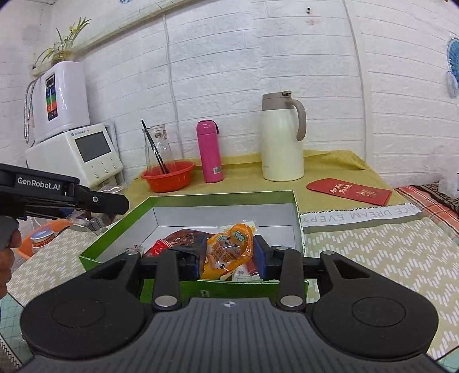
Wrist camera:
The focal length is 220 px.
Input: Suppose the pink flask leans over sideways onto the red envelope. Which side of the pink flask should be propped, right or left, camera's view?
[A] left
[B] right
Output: [B] right
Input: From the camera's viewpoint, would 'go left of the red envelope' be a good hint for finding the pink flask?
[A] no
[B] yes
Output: [B] yes
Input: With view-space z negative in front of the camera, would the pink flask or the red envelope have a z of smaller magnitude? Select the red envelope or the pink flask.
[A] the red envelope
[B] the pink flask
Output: [A] the red envelope
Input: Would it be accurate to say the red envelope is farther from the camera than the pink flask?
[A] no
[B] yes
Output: [A] no
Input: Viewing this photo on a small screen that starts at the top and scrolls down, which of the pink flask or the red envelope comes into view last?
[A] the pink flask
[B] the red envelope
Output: [B] the red envelope
